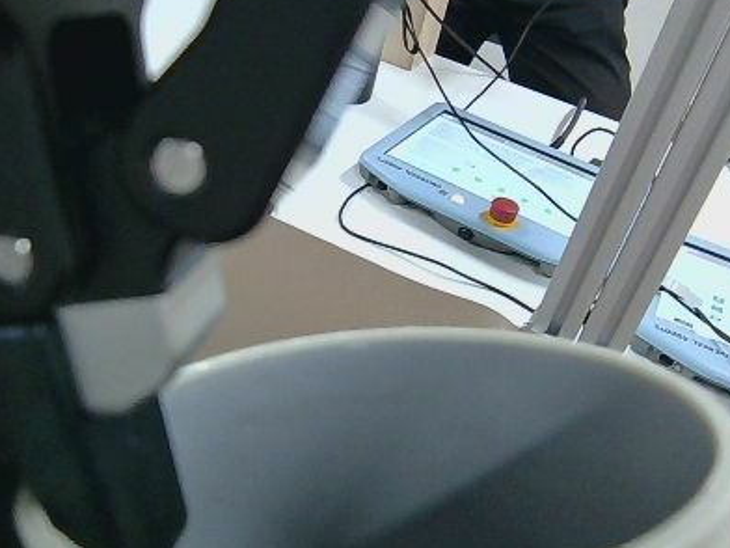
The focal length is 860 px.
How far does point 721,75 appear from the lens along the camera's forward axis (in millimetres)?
466

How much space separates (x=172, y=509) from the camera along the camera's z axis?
0.355 ft

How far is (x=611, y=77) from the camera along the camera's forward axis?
4.703ft

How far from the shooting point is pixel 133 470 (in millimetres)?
99

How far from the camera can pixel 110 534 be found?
0.096 metres

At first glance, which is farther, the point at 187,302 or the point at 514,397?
the point at 514,397

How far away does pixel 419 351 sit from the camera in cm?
14.3

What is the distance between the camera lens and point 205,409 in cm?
13.5

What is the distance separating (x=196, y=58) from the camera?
7.5 centimetres

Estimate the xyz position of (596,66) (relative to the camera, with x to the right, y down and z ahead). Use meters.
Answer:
(0.378, -0.340, 1.430)

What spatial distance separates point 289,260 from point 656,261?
0.259 metres

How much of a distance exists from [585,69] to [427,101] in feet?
1.300

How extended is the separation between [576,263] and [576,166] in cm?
49.2

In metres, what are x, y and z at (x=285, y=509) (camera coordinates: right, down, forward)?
(-0.013, 0.039, 0.142)

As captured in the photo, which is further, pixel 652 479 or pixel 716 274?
pixel 716 274

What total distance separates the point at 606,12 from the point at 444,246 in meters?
0.772

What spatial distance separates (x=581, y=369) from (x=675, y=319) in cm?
73.3

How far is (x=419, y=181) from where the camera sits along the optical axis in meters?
0.928

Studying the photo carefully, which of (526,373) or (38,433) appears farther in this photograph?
(526,373)

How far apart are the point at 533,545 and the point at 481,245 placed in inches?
30.02

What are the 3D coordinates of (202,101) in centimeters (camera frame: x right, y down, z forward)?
(-1.5, -1.5, 7.6)

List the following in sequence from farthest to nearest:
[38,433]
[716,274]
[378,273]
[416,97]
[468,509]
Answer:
1. [416,97]
2. [716,274]
3. [378,273]
4. [468,509]
5. [38,433]

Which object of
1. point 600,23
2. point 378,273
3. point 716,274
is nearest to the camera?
point 378,273
